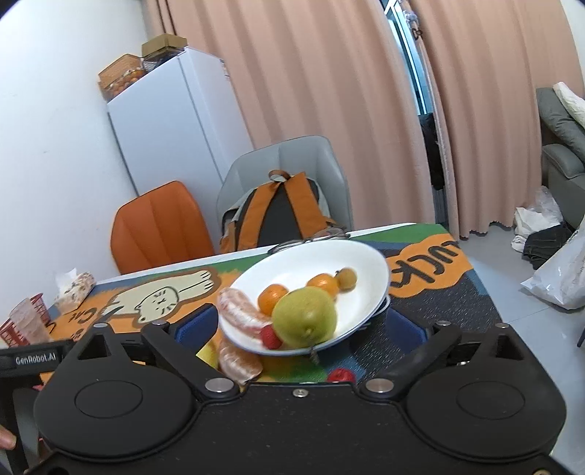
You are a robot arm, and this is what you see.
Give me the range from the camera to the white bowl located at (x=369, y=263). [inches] 12.8
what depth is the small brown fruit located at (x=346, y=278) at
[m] 0.315
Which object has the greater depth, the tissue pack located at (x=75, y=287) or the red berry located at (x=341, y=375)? tissue pack
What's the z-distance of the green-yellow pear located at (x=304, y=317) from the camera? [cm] 22.1
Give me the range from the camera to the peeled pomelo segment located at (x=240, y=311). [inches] 11.3
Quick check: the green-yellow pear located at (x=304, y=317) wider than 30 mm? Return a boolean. true
